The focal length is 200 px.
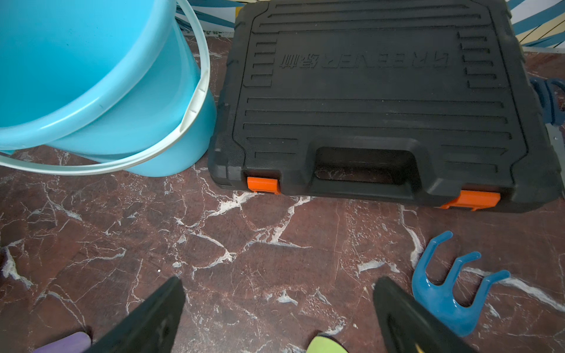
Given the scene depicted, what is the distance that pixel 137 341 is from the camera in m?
0.065

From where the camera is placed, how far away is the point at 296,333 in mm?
242

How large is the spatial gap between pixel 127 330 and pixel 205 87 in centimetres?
22.5

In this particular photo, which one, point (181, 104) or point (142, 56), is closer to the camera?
point (142, 56)

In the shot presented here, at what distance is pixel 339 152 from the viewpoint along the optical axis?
0.238 meters

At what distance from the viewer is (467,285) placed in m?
0.242

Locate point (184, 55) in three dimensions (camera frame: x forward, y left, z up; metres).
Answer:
(0.214, 0.107, 0.124)

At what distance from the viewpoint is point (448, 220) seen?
26.3cm

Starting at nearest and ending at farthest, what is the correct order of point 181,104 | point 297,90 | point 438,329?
1. point 438,329
2. point 181,104
3. point 297,90

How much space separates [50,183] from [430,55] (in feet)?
1.999

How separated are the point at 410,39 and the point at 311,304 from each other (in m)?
0.336

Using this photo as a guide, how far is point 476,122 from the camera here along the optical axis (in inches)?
8.44

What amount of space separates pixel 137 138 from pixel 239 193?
0.143m

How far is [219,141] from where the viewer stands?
23.6 centimetres

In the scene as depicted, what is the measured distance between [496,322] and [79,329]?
0.517 meters

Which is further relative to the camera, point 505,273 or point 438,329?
point 505,273

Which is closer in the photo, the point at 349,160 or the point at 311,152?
the point at 311,152

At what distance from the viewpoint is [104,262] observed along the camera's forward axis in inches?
11.32

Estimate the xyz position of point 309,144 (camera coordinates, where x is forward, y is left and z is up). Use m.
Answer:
(0.226, -0.031, 0.034)

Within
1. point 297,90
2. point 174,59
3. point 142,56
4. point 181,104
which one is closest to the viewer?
point 142,56

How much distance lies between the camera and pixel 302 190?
0.768 ft

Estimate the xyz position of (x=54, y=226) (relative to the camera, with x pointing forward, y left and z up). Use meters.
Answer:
(0.311, 0.367, -0.075)

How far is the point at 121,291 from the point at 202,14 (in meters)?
0.475
